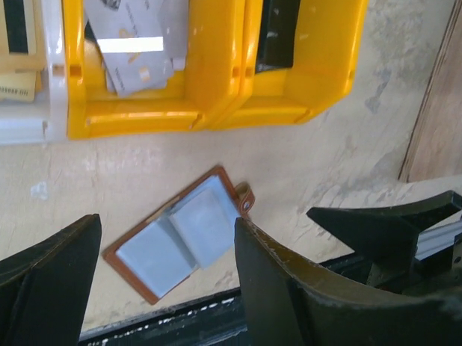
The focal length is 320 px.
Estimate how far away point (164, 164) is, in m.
0.328
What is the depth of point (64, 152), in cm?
28.3
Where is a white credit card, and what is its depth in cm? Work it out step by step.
Position in the image: (124, 25)
Opposite edges: (98, 44), (157, 22)
Span in the image = sqrt((157 - 98)^2 + (44 - 22)^2) = 63 px
Real span ≈ 5.3 cm
Depth = focal length * real span / span in the image = 320 * 5.3 / 63 = 26.9 cm
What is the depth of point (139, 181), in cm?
32.3
